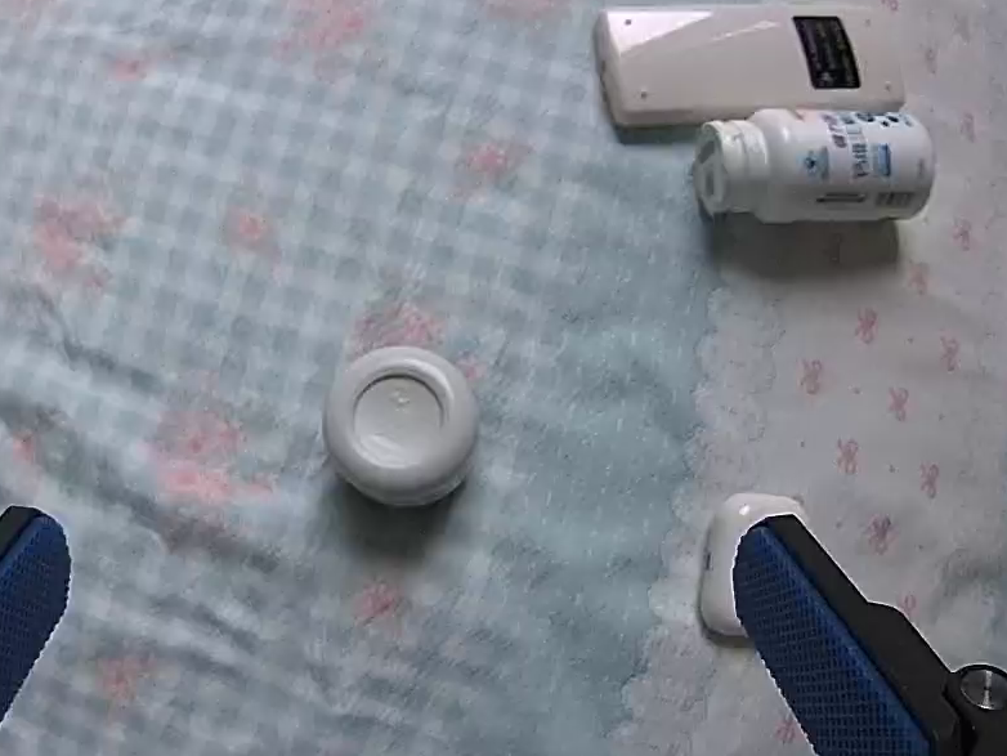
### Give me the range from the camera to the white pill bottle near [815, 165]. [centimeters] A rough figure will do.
About 29 cm

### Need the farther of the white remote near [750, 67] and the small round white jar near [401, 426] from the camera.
The white remote

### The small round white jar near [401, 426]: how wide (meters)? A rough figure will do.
About 0.05 m

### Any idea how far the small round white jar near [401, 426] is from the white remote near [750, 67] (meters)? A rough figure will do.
About 0.22 m

